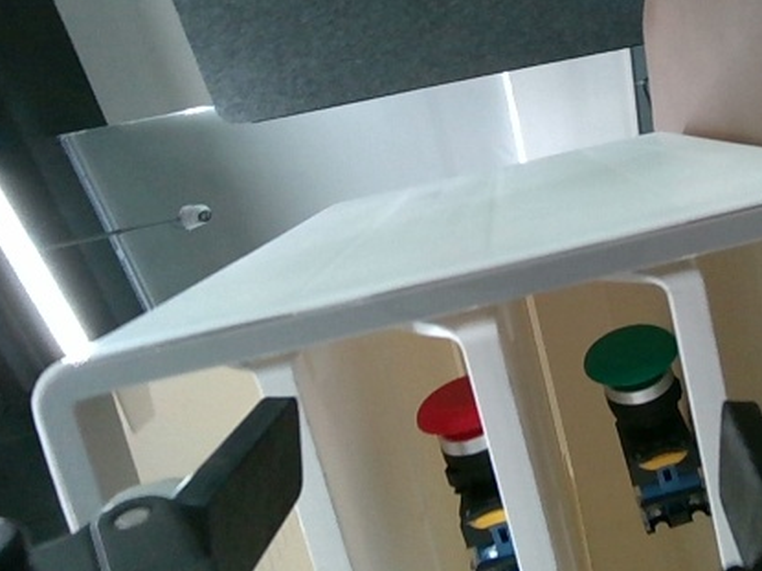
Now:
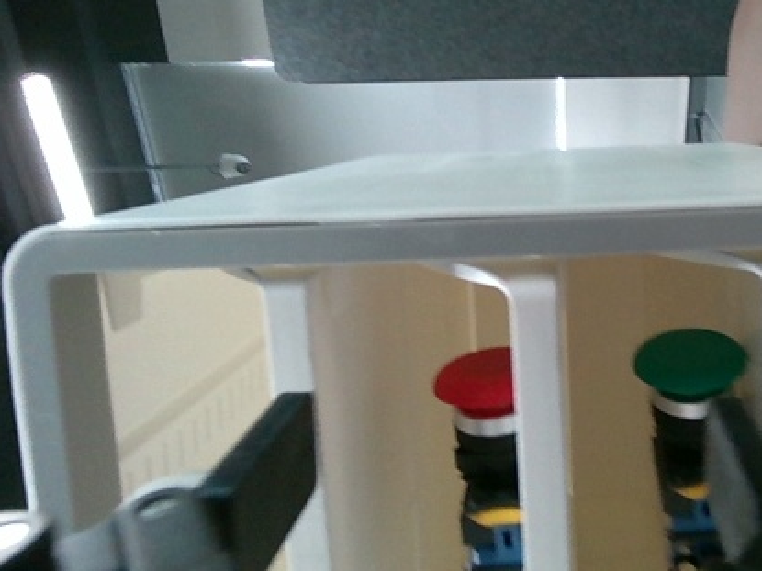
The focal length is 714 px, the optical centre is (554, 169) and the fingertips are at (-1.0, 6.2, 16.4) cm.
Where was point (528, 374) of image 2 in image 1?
[487, 402]
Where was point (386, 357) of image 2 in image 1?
[373, 401]
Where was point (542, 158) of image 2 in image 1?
[484, 188]
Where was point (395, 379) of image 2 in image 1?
[387, 420]
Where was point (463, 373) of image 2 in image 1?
[440, 406]
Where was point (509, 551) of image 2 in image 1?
[506, 545]
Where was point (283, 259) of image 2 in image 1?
[268, 348]
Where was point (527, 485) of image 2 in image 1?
[504, 491]
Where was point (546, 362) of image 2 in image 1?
[501, 389]
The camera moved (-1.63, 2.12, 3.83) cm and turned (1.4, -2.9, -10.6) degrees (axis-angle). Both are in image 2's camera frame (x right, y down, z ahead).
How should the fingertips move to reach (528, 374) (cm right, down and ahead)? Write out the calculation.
In image 1: (487, 402)
Lens distortion: small
With the camera's turn undone = (487, 402) rotated by (-1.4, 2.9, 10.6) degrees = (479, 407)
Parallax in x = 479 - 528 = -49 px
Pixels from centre = 479 - 554 = -75 px
Depth = (focal length × move right - pixels from centre × move ahead) / parallax = (714 × (-1.63) - (-75) × 3.83) / (-49) = (-1163.82 - (-287.25)) / (-49) = -876.57 / (-49) = 17.9 cm
Right of the camera = (x - centre x) × depth / focal length = (528 - 554) × 17.9 / 714 = -0.7 cm
Down from the camera = (y - centre y) × depth / focal length = (374 - 169) × 17.9 / 714 = 5.1 cm
Offset = (right, down, depth) - fingertips = (-0.7, 5.1, 17.9) - (-1.0, 6.2, 16.4) = (0.3, -1.1, 1.5) cm
Between the fingers? maybe
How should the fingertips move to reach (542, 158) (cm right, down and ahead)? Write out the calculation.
In image 1: (484, 188)
Lens distortion: small
With the camera's turn undone = (484, 188) rotated by (-1.4, 2.9, 10.6) degrees = (516, 195)
Parallax in y = 195 - 158 = 37 px
Pixels from centre = 195 - 169 = 26 px
Depth = (focal length × move down - pixels from centre × move ahead) / parallax = (714 × 2.12 - 26 × 3.83) / 37 = (1513.68 - 99.58) / 37 = 1414.1 / 37 = 38.2 cm
Right of the camera = (x - centre x) × depth / focal length = (542 - 554) × 38.2 / 714 = -0.6 cm
Down from the camera = (y - centre y) × depth / focal length = (158 - 169) × 38.2 / 714 = -0.6 cm
Offset = (right, down, depth) - fingertips = (-0.6, -0.6, 38.2) - (-1.0, 6.2, 16.4) = (0.4, -6.8, 21.8) cm
Between the fingers? no
